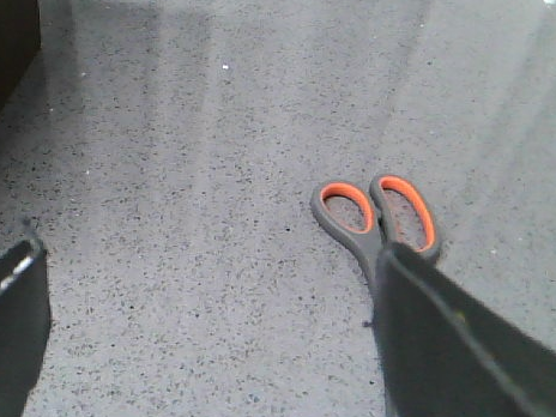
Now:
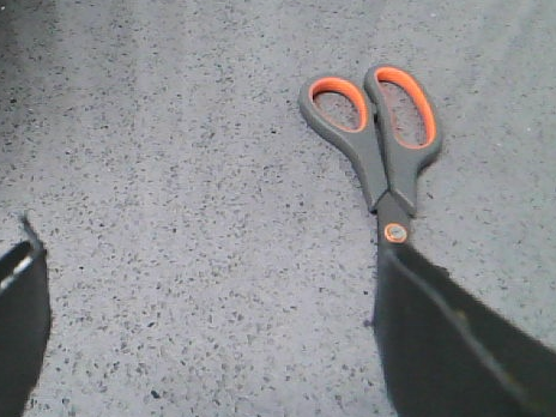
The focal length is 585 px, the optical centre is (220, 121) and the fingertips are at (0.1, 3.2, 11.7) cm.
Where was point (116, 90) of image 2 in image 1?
[148, 185]
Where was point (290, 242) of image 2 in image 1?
[302, 332]
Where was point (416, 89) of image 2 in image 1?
[416, 197]
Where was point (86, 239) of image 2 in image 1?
[118, 319]
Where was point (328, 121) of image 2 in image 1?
[338, 222]
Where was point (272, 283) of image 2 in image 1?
[286, 369]
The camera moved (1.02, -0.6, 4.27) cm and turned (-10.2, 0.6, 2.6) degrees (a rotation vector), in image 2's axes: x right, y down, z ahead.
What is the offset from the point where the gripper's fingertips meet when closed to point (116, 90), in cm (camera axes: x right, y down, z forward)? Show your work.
In image 1: (148, 185)
Lens distortion: small
Corrected for the turn = (148, 185) rotated by (10.2, -0.6, -2.6) degrees = (143, 84)
Parallax in x = 143 - 116 = 27 px
Pixels from centre = 143 - 220 = -77 px
Depth = (focal length × move right - pixels from centre × move ahead) / parallax = (585 × 1.02 - (-77) × 4.27) / 27 = (596.7 - (-328.79)) / 27 = 925.49 / 27 = 34.3 cm
Right of the camera = (x - centre x) × depth / focal length = (116 - 220) × 34.3 / 585 = -6.1 cm
Down from the camera = (y - centre y) × depth / focal length = (90 - 121) × 34.3 / 585 = -1.8 cm
Offset = (right, down, depth) - fingertips = (-6.1, -1.8, 34.3) - (0.1, 3.2, 11.7) = (-6.2, -5.0, 22.6) cm
Between the fingers? no
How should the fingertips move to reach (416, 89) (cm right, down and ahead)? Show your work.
In image 1: (416, 197)
Lens distortion: small
Corrected for the turn = (416, 197) rotated by (10.2, -0.6, -2.6) degrees = (409, 84)
Parallax in x = 409 - 416 = -7 px, too small to triangulate
Estimated depth ≈ 34.9 cm
Right of the camera = (x - centre x) × depth / focal length = (416 - 220) × 34.9 / 585 = 11.7 cm
Down from the camera = (y - centre y) × depth / focal length = (89 - 121) × 34.9 / 585 = -1.9 cm
Offset = (right, down, depth) - fingertips = (11.7, -1.9, 34.9) - (0.1, 3.2, 11.7) = (11.6, -5.1, 23.2) cm
Between the fingers? no
